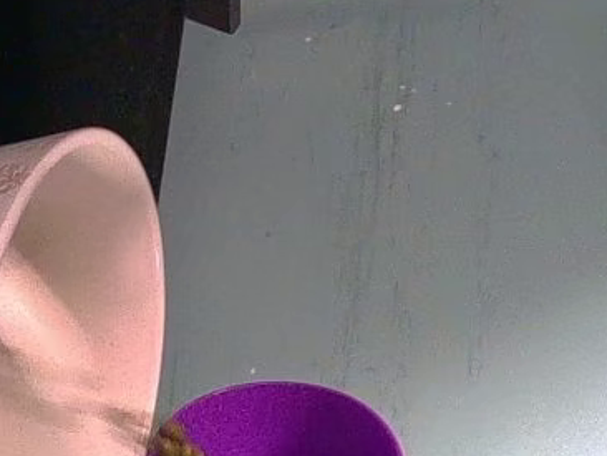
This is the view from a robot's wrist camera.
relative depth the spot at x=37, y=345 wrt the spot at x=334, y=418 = 3.0 inches
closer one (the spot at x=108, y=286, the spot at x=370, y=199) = the spot at x=108, y=286
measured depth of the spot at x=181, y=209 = 31.2 inches
